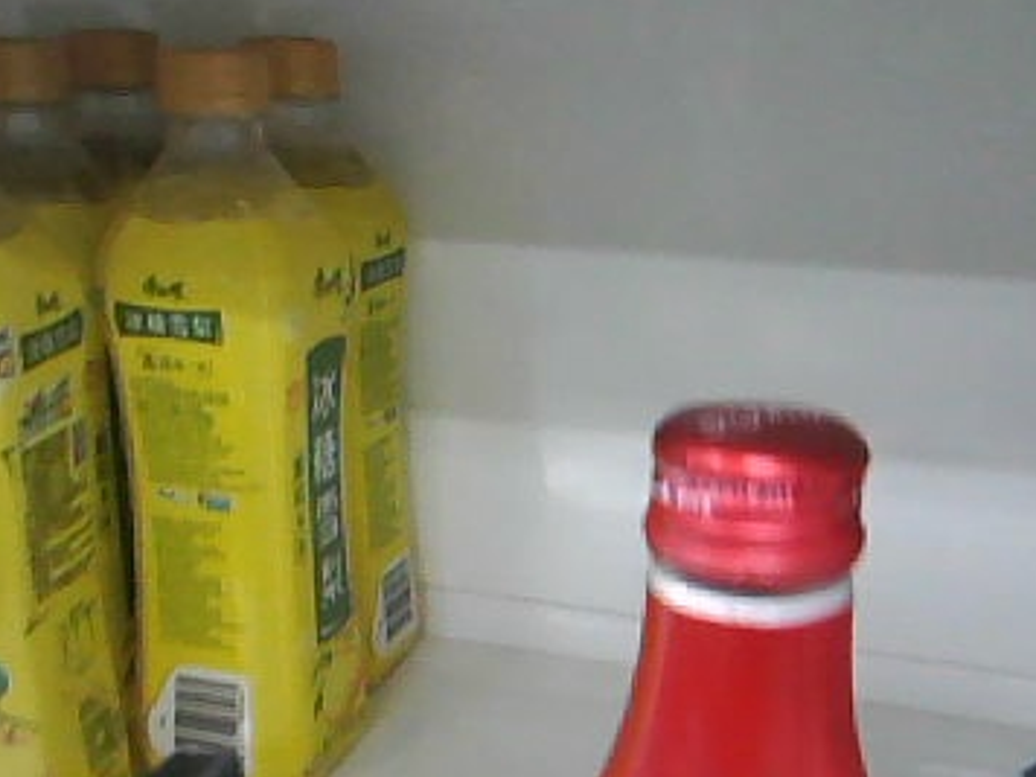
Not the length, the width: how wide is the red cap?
1.0 inches.

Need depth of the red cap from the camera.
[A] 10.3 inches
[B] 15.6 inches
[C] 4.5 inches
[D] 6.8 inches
[D]

